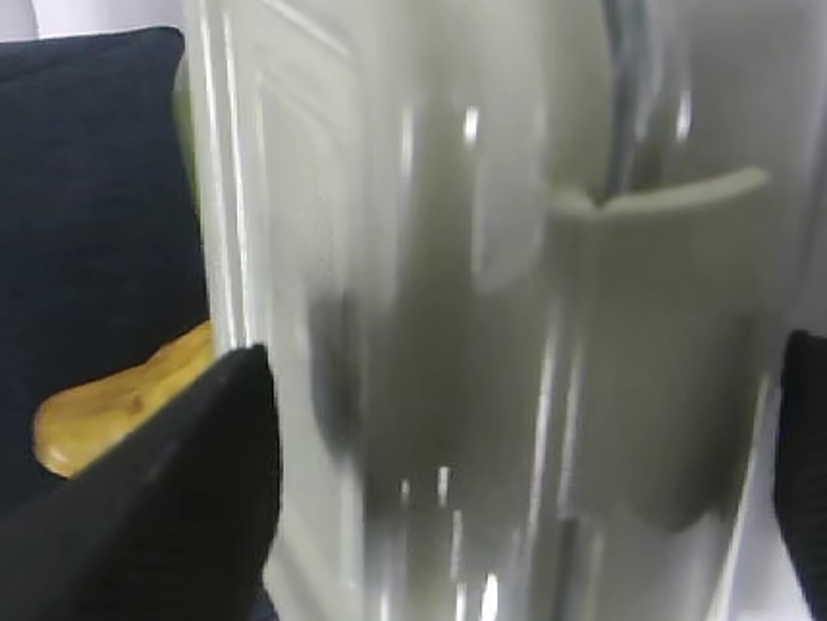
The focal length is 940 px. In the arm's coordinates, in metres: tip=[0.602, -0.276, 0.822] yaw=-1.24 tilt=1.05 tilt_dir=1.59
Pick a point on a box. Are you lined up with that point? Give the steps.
Box: at (492, 265)
Where the gripper would land, going straight down: (525, 408)
Offset right in the picture ≈ 0.025 m, after correcting for the viewing angle (in raw pixels, the point is left of the landing spot)
Offset up in the picture ≈ 0.025 m
Picture right, in the arm's axes = (cos(yaw), sin(yaw)) = (cos(-1.24), sin(-1.24)) = (0.325, -0.946)
Picture up, in the arm's axes = (-sin(yaw), cos(yaw)) = (0.946, 0.325)
Move = offset right × picture right + offset up × picture up = 0.025 × (0.325, -0.946) + 0.025 × (0.946, 0.325) = (0.032, -0.016) m
New position = tip + move = (0.602, -0.276) + (0.032, -0.016) = (0.634, -0.292) m
Distance to move = √(0.032² + (-0.016)²) = 0.036 m
Lined up (within 0.02 m)? 0.036 ≥ 0.02, so no
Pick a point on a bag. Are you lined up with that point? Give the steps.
Bag: at (49, 228)
Where the gripper would land, going straight down: (525, 408)
Offset right in the picture ≈ -0.259 m
Offset up in the picture ≈ -0.013 m, after correcting for the viewing angle (in raw pixels, the point is above the landing spot)
Picture right, in the arm's axes = (cos(yaw), sin(yaw)) = (cos(-1.24), sin(-1.24)) = (0.325, -0.946)
Picture up, in the arm's axes = (-sin(yaw), cos(yaw)) = (0.946, 0.325)
Move = offset right × picture right + offset up × picture up = -0.259 × (0.325, -0.946) + (-0.013) × (0.946, 0.325) = (-0.096, 0.241) m
New position = tip + move = (0.602, -0.276) + (-0.096, 0.241) = (0.506, -0.035) m
Distance to move = √((-0.096)² + 0.241²) = 0.259 m
Lined up (within 0.02 m)? 0.259 ≥ 0.02, so no
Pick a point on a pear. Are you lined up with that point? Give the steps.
Pear: at (114, 400)
Where the gripper would land, going straight down: (525, 408)
Offset right in the picture ≈ -0.203 m
Offset up in the picture ≈ -0.058 m
Picture right, in the arm's axes = (cos(yaw), sin(yaw)) = (cos(-1.24), sin(-1.24)) = (0.325, -0.946)
Picture up, in the arm's axes = (-sin(yaw), cos(yaw)) = (0.946, 0.325)
Move = offset right × picture right + offset up × picture up = -0.203 × (0.325, -0.946) + (-0.058) × (0.946, 0.325) = (-0.121, 0.173) m
New position = tip + move = (0.602, -0.276) + (-0.121, 0.173) = (0.481, -0.103) m
Distance to move = √((-0.121)² + 0.173²) = 0.211 m
Lined up (within 0.02 m)? 0.211 ≥ 0.02, so no
